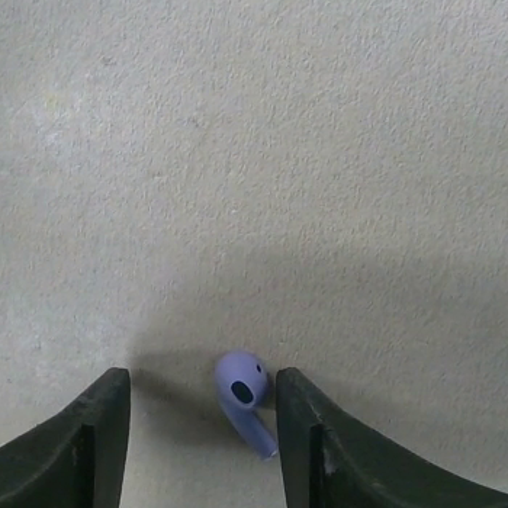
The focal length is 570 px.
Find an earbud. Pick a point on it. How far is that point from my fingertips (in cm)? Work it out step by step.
Where the fingertips would meet: pixel (202, 381), depth ≈ 15.0 cm
Earbud: pixel (241, 375), depth ≈ 15.0 cm
Forward = object depth - fingertip depth = 15.0 - 15.0 = 0.0 cm
Right of the fingertips ≈ 1.0 cm
Down from the fingertips ≈ -0.2 cm
Straight-line distance = √(forward² + right² + down²) = √(0.0² + 1.0² + (-0.2)²) = 1.0 cm
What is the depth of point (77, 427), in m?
0.102
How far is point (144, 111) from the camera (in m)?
0.136
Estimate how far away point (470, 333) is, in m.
0.143
